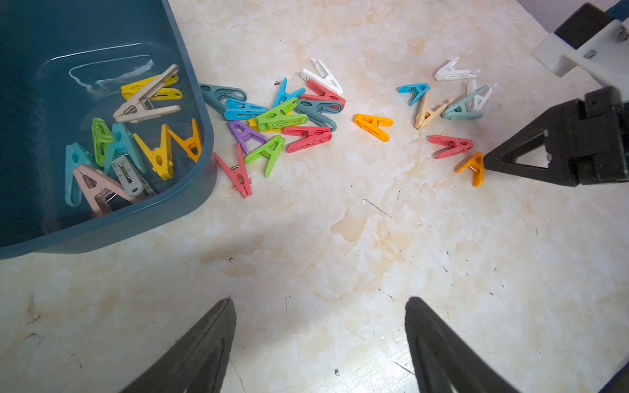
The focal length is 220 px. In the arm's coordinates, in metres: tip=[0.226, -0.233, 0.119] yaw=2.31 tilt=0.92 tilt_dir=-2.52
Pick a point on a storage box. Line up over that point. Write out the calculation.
Storage box: at (190, 204)
Going straight down, the gripper lands at: (296, 307)
Offset right in the image ≈ -0.094 m
Offset up in the image ≈ 0.075 m
Image right, in the arm's axes = (cos(yaw), sin(yaw)) = (cos(2.31), sin(2.31)) = (-0.674, 0.739)
Image up, in the arm's axes = (-sin(yaw), cos(yaw)) = (-0.739, -0.674)
Move = offset right × image right + offset up × image up = -0.094 × (-0.674, 0.739) + 0.075 × (-0.739, -0.674) = (0.008, -0.120) m
Target = tip + move = (0.226, -0.233) + (0.008, -0.120) = (0.234, -0.353) m
Length of the move = √(0.008² + (-0.120)²) = 0.120 m
Lined up before moving (within 0.02 m)? 0.120 ≥ 0.02, so no
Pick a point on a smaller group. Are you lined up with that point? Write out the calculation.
Smaller group: at (464, 115)
Going straight down, the gripper lands at: (296, 307)
Offset right in the image ≈ 0.221 m
Offset up in the image ≈ 0.220 m
Image right, in the arm's axes = (cos(yaw), sin(yaw)) = (cos(2.31), sin(2.31)) = (-0.674, 0.739)
Image up, in the arm's axes = (-sin(yaw), cos(yaw)) = (-0.739, -0.674)
Move = offset right × image right + offset up × image up = 0.221 × (-0.674, 0.739) + 0.220 × (-0.739, -0.674) = (-0.312, 0.015) m
Target = tip + move = (0.226, -0.233) + (-0.312, 0.015) = (-0.086, -0.218) m
Length of the move = √((-0.312)² + 0.015²) = 0.312 m
Lined up (within 0.02 m)? 0.312 ≥ 0.02, so no
